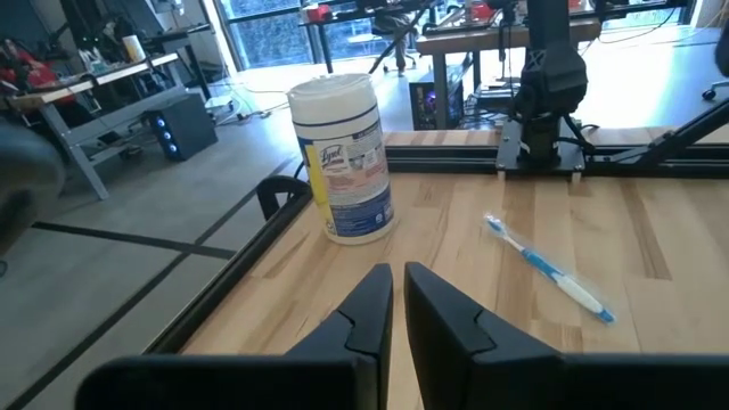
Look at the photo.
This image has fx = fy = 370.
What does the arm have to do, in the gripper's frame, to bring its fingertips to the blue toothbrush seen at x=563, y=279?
right 19.7 centimetres, down 14.8 centimetres, forward 24.4 centimetres
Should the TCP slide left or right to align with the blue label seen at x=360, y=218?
left
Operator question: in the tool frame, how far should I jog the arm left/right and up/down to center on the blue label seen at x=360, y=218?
left 2.0 centimetres, down 12.2 centimetres
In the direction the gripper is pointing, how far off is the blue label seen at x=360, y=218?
35.6 centimetres
